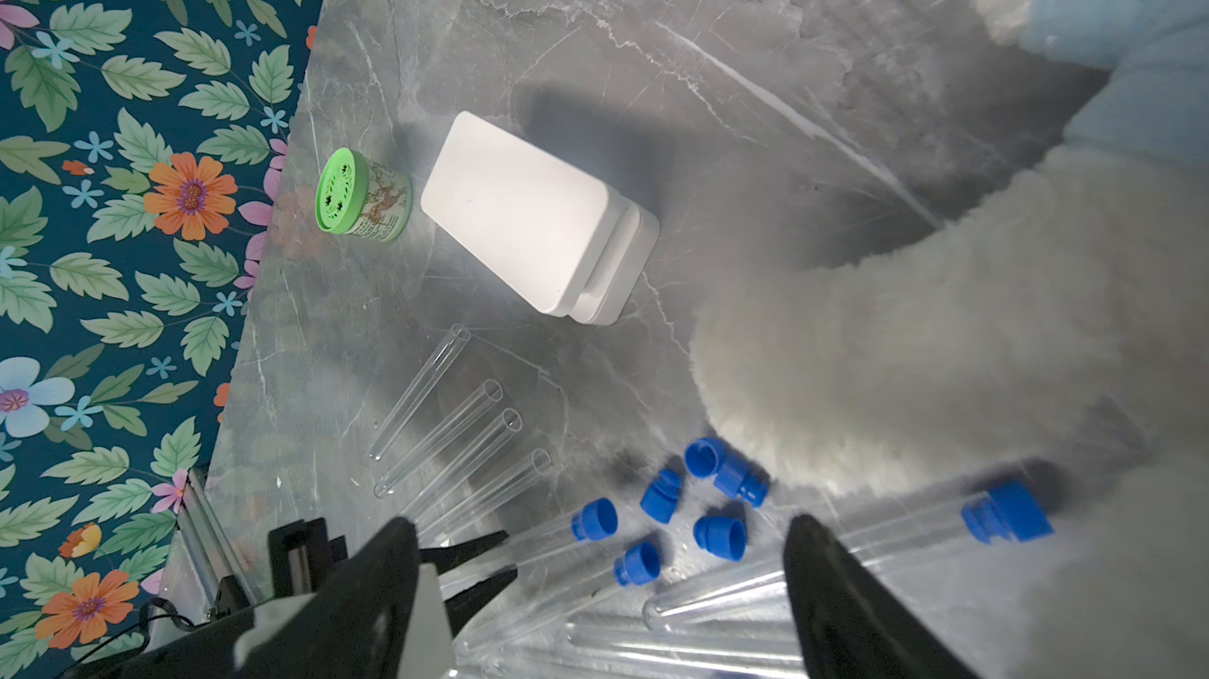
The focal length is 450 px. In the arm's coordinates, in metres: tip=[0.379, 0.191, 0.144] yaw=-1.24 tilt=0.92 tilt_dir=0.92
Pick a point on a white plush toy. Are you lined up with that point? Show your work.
White plush toy: pixel (897, 371)
Spot straight below the gripper: (765, 478)
Offset right in the image ≈ 0.055 m
Offset up in the image ≈ 0.035 m
Image right, in the arm's axes = (cos(yaw), sin(yaw)) = (cos(-1.24), sin(-1.24)) = (0.325, -0.946)
Image up, in the arm's axes = (-sin(yaw), cos(yaw)) = (0.946, 0.325)
Move = offset right * image right + offset up * image up = 0.055 * (0.325, -0.946) + 0.035 * (0.946, 0.325) = (0.051, -0.041) m
New position = tip + move = (0.379, 0.191) + (0.051, -0.041) = (0.430, 0.150) m
Length of the move = sqrt(0.051^2 + (-0.041)^2) = 0.065 m
Lined up (within 0.02 m)? 0.065 >= 0.02, so no
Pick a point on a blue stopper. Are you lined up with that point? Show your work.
Blue stopper: pixel (659, 503)
Spot straight below the gripper: (765, 478)
Offset right in the image ≈ -0.047 m
Offset up in the image ≈ -0.013 m
Image right, in the arm's axes = (cos(yaw), sin(yaw)) = (cos(-1.24), sin(-1.24)) = (0.325, -0.946)
Image up, in the arm's axes = (-sin(yaw), cos(yaw)) = (0.946, 0.325)
Move = offset right * image right + offset up * image up = -0.047 * (0.325, -0.946) + (-0.013) * (0.946, 0.325) = (-0.028, 0.040) m
New position = tip + move = (0.379, 0.191) + (-0.028, 0.040) = (0.351, 0.231) m
Length of the move = sqrt((-0.028)^2 + 0.040^2) = 0.049 m
Lined up (within 0.02 m)? 0.049 >= 0.02, so no
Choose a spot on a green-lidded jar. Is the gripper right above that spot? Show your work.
Green-lidded jar: pixel (362, 194)
Spot straight below the gripper: (765, 478)
Offset right in the image ≈ -0.285 m
Offset up in the image ≈ 0.181 m
Image right, in the arm's axes = (cos(yaw), sin(yaw)) = (cos(-1.24), sin(-1.24)) = (0.325, -0.946)
Image up, in the arm's axes = (-sin(yaw), cos(yaw)) = (0.946, 0.325)
Move = offset right * image right + offset up * image up = -0.285 * (0.325, -0.946) + 0.181 * (0.946, 0.325) = (0.079, 0.328) m
New position = tip + move = (0.379, 0.191) + (0.079, 0.328) = (0.458, 0.519) m
Length of the move = sqrt(0.079^2 + 0.328^2) = 0.337 m
Lined up (within 0.02 m)? 0.337 >= 0.02, so no
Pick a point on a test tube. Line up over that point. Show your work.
Test tube: pixel (456, 337)
Spot straight below the gripper: (765, 478)
Offset right in the image ≈ -0.216 m
Offset up in the image ≈ 0.074 m
Image right, in the arm's axes = (cos(yaw), sin(yaw)) = (cos(-1.24), sin(-1.24)) = (0.325, -0.946)
Image up, in the arm's axes = (-sin(yaw), cos(yaw)) = (0.946, 0.325)
Move = offset right * image right + offset up * image up = -0.216 * (0.325, -0.946) + 0.074 * (0.946, 0.325) = (0.000, 0.228) m
New position = tip + move = (0.379, 0.191) + (0.000, 0.228) = (0.379, 0.419) m
Length of the move = sqrt(0.000^2 + 0.228^2) = 0.228 m
Lined up before moving (within 0.02 m)? 0.228 >= 0.02, so no
